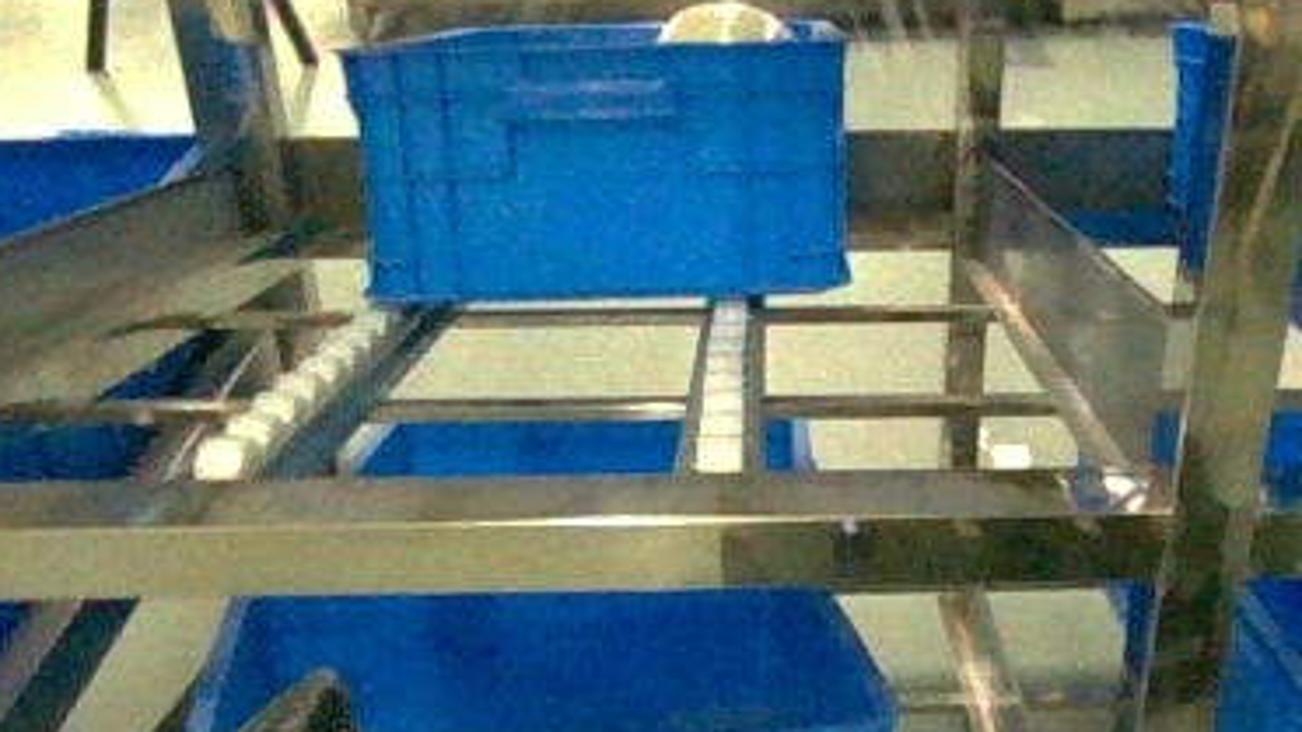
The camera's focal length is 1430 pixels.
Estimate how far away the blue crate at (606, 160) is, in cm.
89.1
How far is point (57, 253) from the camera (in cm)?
94.5
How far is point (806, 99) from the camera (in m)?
0.882
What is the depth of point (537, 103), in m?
0.869
